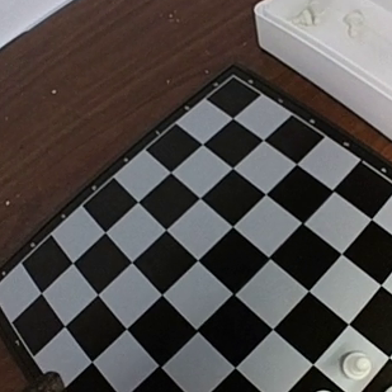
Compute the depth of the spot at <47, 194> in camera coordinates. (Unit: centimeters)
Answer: 34.2 centimeters
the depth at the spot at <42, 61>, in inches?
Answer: 17.0 inches
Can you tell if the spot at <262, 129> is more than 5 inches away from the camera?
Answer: yep
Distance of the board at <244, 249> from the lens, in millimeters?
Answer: 267 millimeters
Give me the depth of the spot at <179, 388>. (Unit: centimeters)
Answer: 23.3 centimeters
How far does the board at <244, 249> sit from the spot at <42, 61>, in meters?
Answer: 0.315 meters
